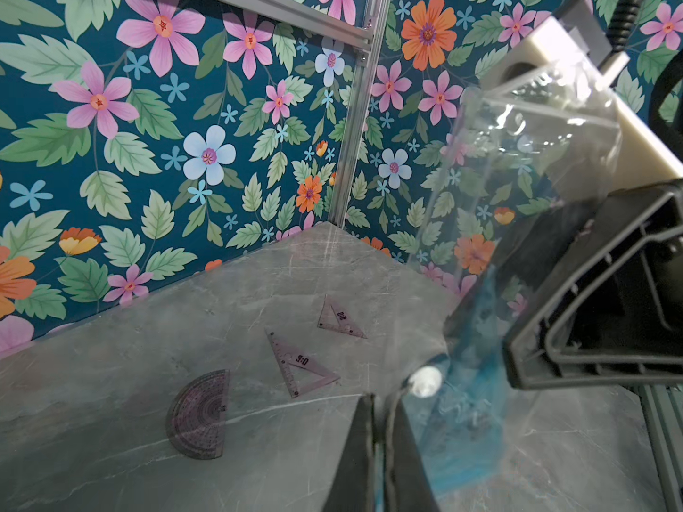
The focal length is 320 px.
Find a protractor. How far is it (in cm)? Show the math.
Location: (199, 416)
Edges: (193, 458), (199, 376)
Apparent size = sqrt((199 - 193)**2 + (458 - 376)**2) = 82 px
Physical size ~ 8.6 cm
Depth = focal length * physical size / apparent size = 320 * 8.6 / 82 = 33.6 cm
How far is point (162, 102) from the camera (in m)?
0.41
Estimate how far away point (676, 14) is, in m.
0.47
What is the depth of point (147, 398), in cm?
35.0
